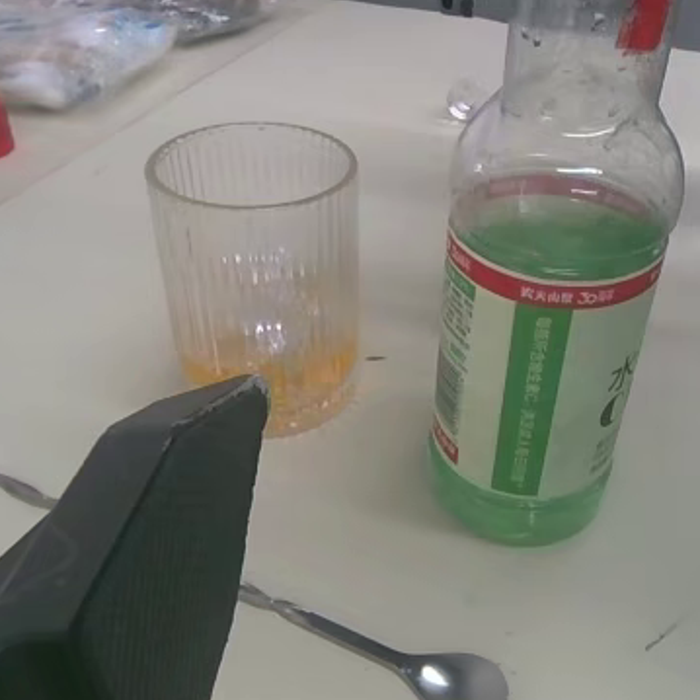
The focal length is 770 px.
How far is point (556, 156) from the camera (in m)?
0.191
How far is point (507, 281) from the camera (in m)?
0.201
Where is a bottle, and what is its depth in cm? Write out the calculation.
Position in the image: (568, 164)
Opposite edges: (452, 185), (681, 204)
Size in pixels = sqrt((681 - 452)^2 + (204 - 185)^2) = 230 px
True size: about 6.1 cm
Depth = focal length * true size / size in pixels = 770 * 6.1 / 230 = 20.4 cm
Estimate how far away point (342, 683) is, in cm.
20.5
